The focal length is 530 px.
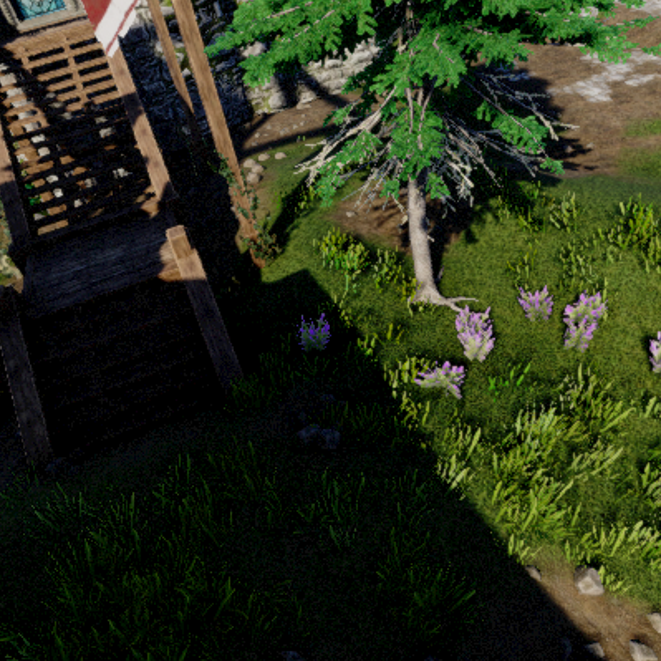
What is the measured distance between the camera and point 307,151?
52.5 feet

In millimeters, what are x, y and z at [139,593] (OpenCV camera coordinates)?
(-1871, 2589, 5001)

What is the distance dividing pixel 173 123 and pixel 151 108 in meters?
0.79

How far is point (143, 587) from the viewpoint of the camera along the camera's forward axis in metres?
5.07

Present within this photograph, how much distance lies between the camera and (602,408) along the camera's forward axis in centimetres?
780

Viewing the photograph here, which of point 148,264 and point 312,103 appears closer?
point 148,264

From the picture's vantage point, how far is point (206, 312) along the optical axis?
853 cm

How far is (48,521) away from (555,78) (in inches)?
764

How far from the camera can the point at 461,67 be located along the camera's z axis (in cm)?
573

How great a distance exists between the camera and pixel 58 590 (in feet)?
16.5

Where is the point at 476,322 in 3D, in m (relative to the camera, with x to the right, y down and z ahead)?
(2.41, -0.11, 8.90)

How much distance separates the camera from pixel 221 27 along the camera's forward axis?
18.4 metres

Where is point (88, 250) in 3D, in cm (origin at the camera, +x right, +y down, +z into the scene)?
(-469, -152, 1027)

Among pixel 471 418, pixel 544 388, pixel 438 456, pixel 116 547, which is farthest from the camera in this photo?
pixel 544 388

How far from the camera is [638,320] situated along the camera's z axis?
879 centimetres

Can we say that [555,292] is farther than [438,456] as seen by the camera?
Yes

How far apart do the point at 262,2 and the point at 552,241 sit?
6.68 meters

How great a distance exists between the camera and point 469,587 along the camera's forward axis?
559 cm

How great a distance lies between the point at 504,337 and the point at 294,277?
400 cm

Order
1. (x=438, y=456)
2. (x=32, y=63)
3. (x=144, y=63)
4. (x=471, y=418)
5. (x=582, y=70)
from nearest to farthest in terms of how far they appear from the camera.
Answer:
(x=438, y=456), (x=471, y=418), (x=32, y=63), (x=144, y=63), (x=582, y=70)

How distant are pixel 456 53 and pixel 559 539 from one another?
558cm

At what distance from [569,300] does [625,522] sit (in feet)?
13.8

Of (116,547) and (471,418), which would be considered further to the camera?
(471,418)
